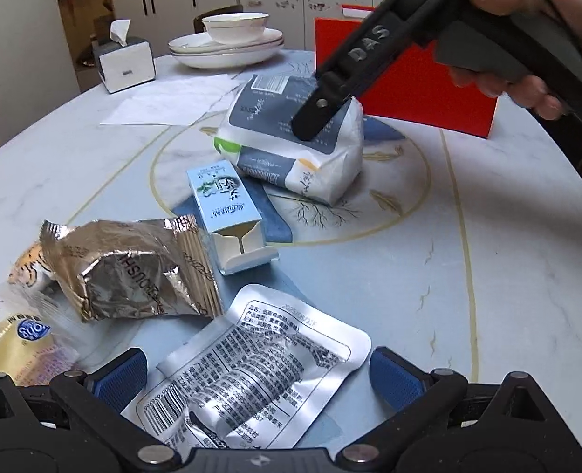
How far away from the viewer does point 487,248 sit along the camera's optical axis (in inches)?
8.47

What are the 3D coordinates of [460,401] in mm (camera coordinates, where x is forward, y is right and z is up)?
(82, 49, -44)

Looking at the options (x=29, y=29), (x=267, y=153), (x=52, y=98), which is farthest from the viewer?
(x=52, y=98)

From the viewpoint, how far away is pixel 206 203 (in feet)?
0.64

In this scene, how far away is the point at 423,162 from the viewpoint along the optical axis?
295 millimetres

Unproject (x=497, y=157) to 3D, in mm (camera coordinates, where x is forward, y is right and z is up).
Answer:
(316, 219, 87)

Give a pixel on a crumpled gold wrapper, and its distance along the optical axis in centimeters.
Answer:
(127,274), 14.9 centimeters

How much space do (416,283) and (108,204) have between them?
0.768 feet

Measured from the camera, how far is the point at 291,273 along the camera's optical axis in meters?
0.20

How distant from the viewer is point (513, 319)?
171 mm

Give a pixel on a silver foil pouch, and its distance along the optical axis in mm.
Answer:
(263, 367), 135 mm

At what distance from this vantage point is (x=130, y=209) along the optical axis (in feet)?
0.81

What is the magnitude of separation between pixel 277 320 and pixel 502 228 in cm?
18.9

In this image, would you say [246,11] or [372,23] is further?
[246,11]

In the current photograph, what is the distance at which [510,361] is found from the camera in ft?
0.50

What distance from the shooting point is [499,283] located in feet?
0.63

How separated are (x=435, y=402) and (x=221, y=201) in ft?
0.51

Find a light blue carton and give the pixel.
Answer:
[226, 209]

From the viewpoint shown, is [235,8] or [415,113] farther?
[235,8]

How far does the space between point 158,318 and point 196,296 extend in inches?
1.21
